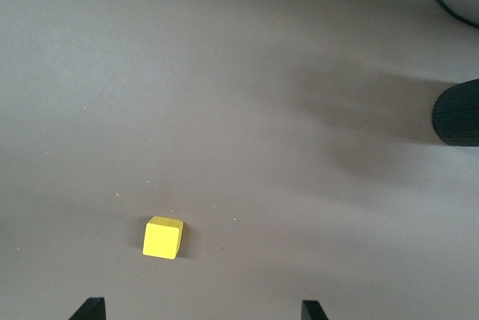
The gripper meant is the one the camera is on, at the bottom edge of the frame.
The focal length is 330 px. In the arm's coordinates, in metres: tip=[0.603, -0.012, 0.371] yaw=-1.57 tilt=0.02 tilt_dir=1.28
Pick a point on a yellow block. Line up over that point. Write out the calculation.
Yellow block: at (163, 238)
Where the gripper would land: (223, 198)
Offset right in the image ≈ -0.089 m
Offset up in the image ≈ -0.052 m
Image right, in the arm's axes = (cos(yaw), sin(yaw)) = (cos(-1.57), sin(-1.57)) = (0.001, -1.000)
Image up, in the arm's axes = (-sin(yaw), cos(yaw)) = (1.000, 0.001)
Move = offset right × image right + offset up × image up = -0.089 × (0.001, -1.000) + (-0.052) × (1.000, 0.001) = (-0.052, 0.089) m
New position = tip + move = (0.603, -0.012) + (-0.052, 0.089) = (0.551, 0.077) m
Distance to move = √((-0.052)² + 0.089²) = 0.103 m
Lined up to begin with (within 0.02 m)? 0.103 ≥ 0.02, so no
